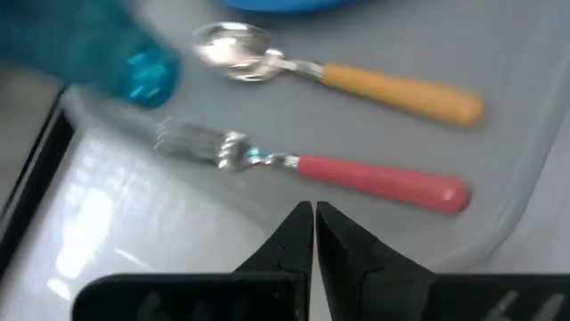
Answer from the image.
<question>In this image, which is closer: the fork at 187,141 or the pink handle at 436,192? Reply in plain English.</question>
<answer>Checking the fork at 187,141 against the pink handle at 436,192, the one with less depth is the pink handle.</answer>
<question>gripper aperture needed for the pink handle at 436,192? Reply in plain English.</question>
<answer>The pink handle at 436,192 is approximately 1.8 centimetres in width.</answer>
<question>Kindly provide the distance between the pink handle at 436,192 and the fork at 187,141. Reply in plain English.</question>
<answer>The real-world distance between the pink handle at 436,192 and the fork at 187,141 is approximately 18.1 centimetres.</answer>
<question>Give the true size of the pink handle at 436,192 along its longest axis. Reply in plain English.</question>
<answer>At its longest, the pink handle at 436,192 measures roughly 10.3 centimetres.</answer>
